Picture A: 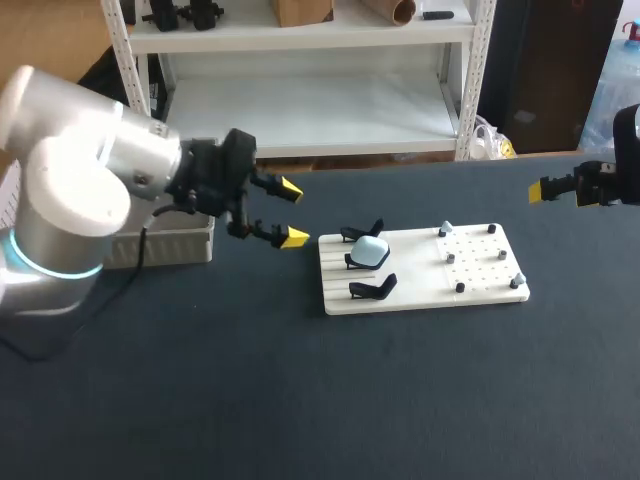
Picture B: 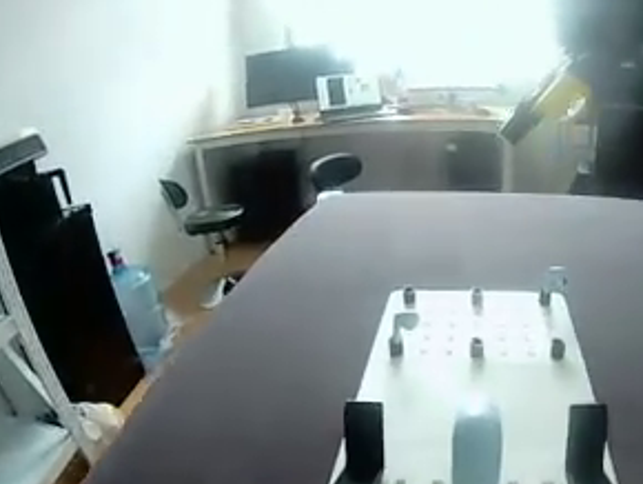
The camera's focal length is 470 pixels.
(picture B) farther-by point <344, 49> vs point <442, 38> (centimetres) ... 48
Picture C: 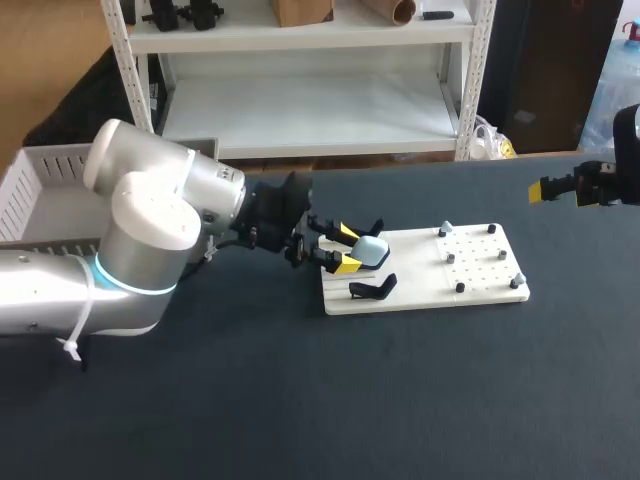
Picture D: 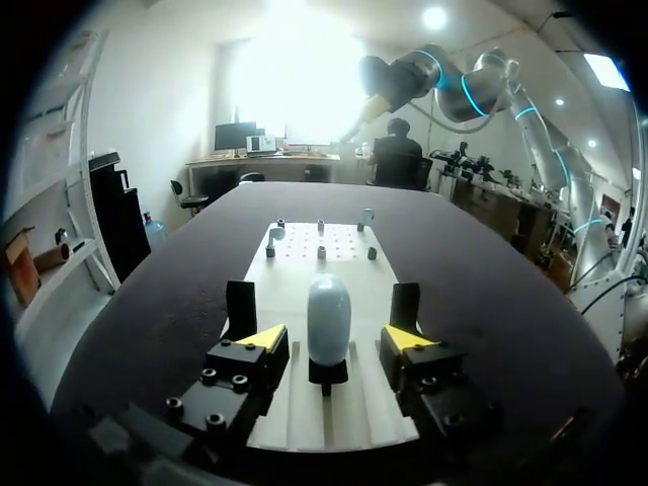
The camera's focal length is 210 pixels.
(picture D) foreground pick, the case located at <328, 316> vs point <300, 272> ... case located at <328, 316>
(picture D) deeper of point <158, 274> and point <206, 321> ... point <158, 274>
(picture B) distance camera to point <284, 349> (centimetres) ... 38
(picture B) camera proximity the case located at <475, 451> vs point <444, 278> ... case located at <475, 451>
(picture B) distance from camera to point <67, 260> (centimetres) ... 142
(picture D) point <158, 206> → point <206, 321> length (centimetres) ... 210
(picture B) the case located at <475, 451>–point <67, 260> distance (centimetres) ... 156
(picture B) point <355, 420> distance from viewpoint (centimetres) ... 23
